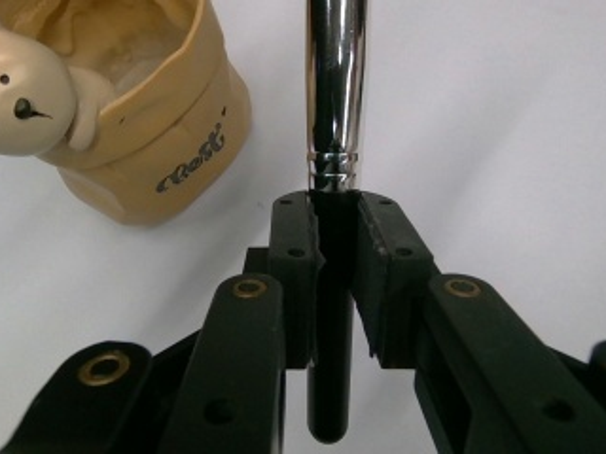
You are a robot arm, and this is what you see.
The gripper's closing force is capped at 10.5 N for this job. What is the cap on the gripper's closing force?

The closing force is capped at 10.5 N.

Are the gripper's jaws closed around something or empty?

They are closed around a slim item with a black handle and a shiny metal section.

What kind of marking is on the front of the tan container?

It has dark, cursive-style lettering on it.

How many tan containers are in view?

Just one.

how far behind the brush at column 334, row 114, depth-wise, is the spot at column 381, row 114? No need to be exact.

approximately 11 cm

